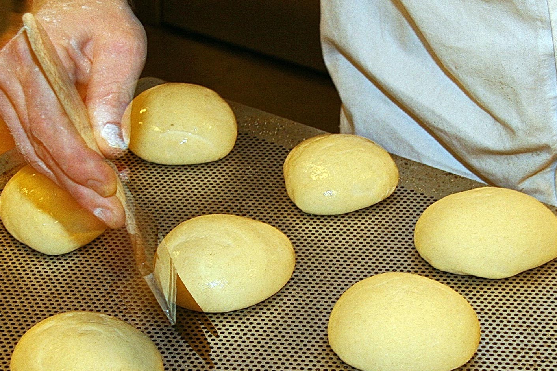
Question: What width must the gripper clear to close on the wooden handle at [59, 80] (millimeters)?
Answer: My estimate is 13 millimeters.

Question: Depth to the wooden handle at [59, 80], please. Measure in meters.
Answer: Around 0.757 meters.

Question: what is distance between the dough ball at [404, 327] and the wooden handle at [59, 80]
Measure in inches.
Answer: It's about 10.6 inches.

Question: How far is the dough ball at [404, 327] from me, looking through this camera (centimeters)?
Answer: Close to 80.8 centimeters.

